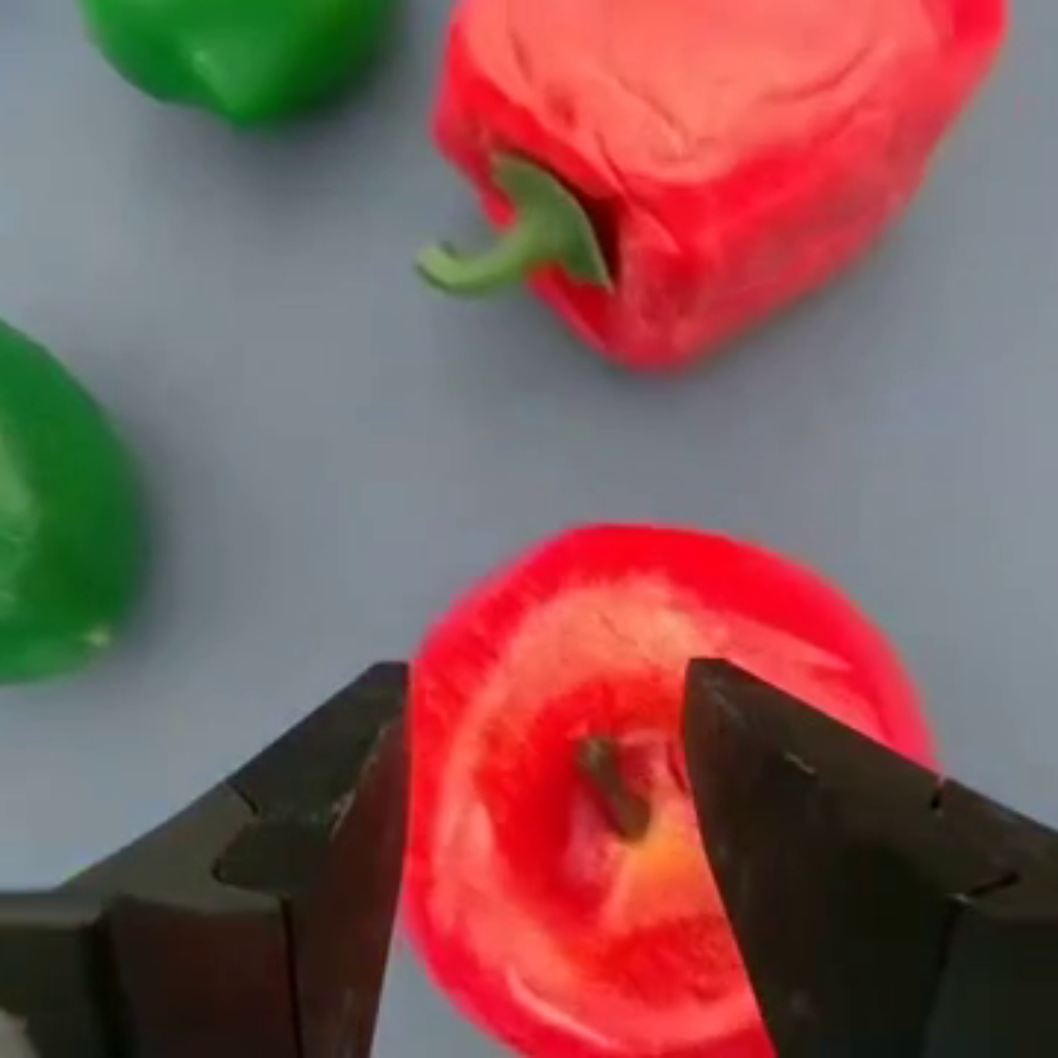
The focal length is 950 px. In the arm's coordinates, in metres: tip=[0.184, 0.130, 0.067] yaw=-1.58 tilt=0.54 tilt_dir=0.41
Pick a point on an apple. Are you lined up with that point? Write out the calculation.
Apple: pixel (645, 783)
Where the gripper would land: (561, 691)
Gap right in the image: about 0.010 m
Gap up in the image: about -0.012 m
Image right, in the arm's axes = (cos(yaw), sin(yaw)) = (cos(-1.58), sin(-1.58)) = (-0.009, -1.000)
Image up, in the arm's axes = (-sin(yaw), cos(yaw)) = (1.000, -0.009)
Move = gap right * image right + gap up * image up = 0.010 * (-0.009, -1.000) + (-0.012) * (1.000, -0.009) = (-0.012, -0.010) m
Target = tip + move = (0.184, 0.130) + (-0.012, -0.010) = (0.172, 0.120) m
Length of the move = sqrt((-0.012)^2 + (-0.010)^2) = 0.016 m
Lined up (within 0.02 m)? 0.016 < 0.02, so yes
